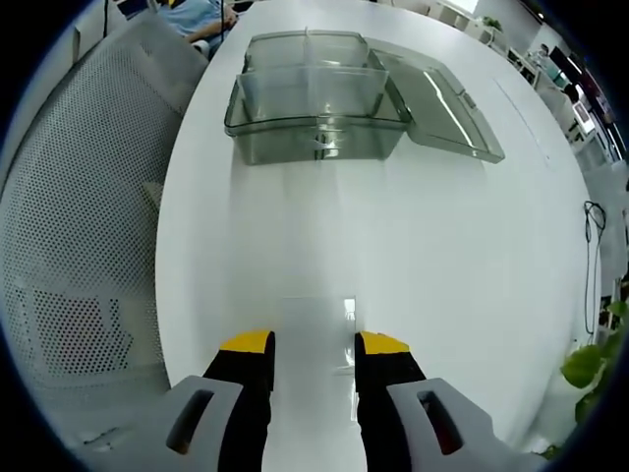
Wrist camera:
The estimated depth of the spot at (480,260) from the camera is 131mm.
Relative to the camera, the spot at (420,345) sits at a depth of 118mm.
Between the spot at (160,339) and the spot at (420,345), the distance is 192mm.
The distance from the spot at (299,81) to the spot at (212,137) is 89mm.
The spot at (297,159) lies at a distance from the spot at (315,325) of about 114mm.
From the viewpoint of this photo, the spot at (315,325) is 121mm away.
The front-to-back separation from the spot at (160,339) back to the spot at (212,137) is 37mm.
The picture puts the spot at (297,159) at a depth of 142mm.
